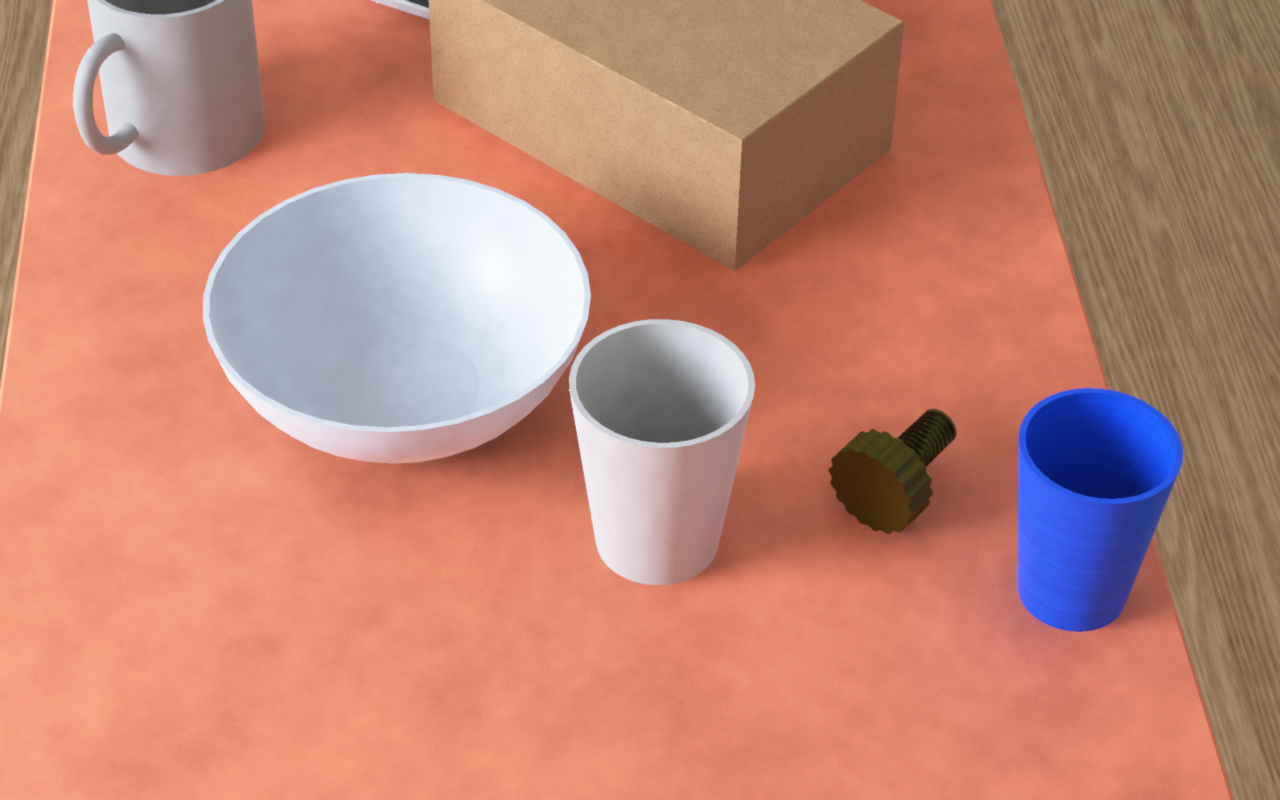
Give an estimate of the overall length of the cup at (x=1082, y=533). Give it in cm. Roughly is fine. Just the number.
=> 11
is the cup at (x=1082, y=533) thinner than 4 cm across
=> Nope.
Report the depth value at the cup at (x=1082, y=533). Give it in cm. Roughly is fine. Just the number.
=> 114
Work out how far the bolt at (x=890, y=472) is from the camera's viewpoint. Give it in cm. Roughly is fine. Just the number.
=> 121
